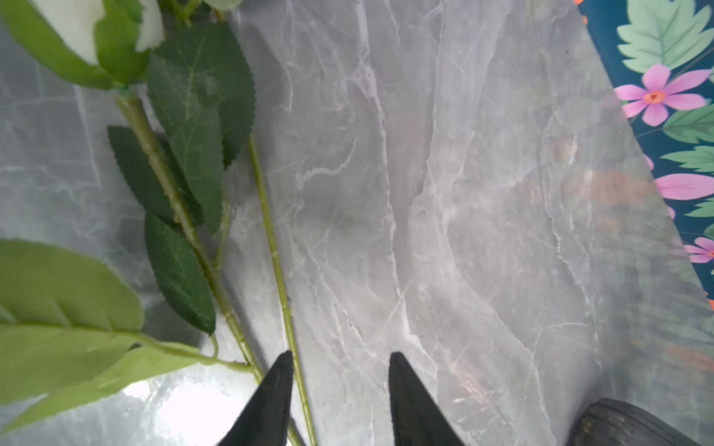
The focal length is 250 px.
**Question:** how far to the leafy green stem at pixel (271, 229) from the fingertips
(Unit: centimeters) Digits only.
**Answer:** 6.9

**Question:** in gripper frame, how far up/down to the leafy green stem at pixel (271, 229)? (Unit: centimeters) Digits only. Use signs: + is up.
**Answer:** 2.8

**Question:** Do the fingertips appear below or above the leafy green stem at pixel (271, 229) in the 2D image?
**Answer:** below

